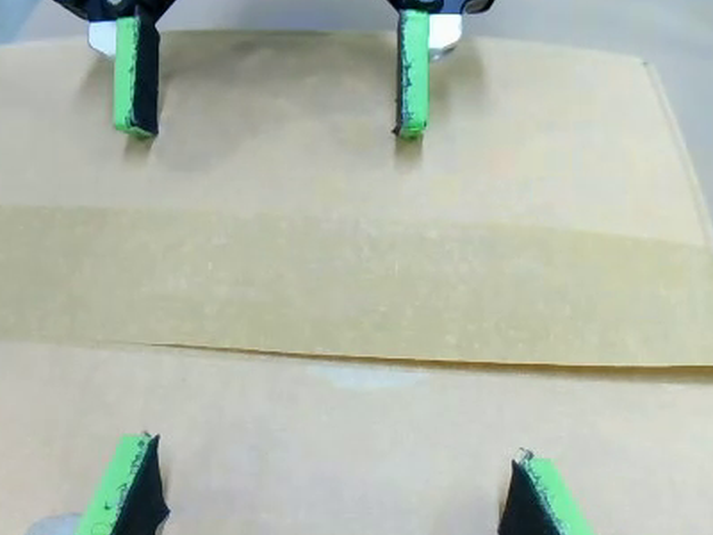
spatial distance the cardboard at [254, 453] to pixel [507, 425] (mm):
60
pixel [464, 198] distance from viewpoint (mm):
196
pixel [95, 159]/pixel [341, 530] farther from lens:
pixel [95, 159]
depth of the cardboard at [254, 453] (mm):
146
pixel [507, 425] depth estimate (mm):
146
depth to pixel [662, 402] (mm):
148
